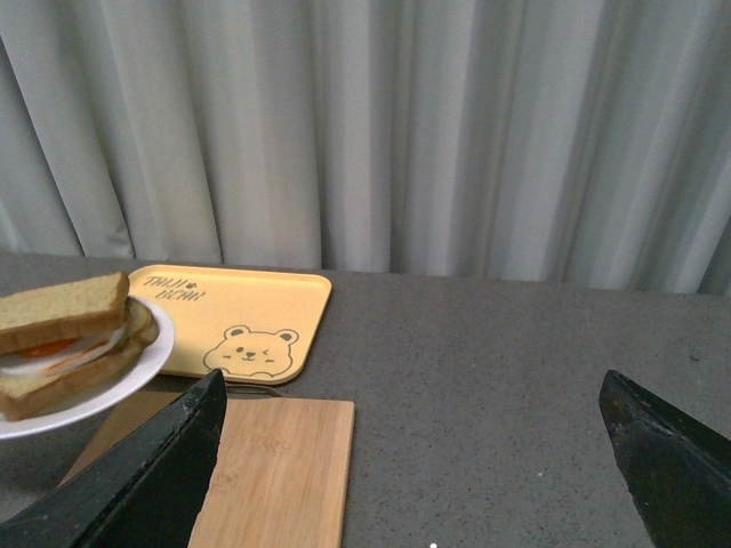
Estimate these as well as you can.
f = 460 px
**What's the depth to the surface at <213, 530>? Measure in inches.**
13.4in

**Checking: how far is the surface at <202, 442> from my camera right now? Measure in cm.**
8.7cm

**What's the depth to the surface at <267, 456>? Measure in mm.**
397mm

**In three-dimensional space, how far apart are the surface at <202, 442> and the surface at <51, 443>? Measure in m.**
0.456m

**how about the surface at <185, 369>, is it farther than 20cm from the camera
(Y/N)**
Y

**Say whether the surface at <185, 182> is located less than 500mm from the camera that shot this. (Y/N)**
N

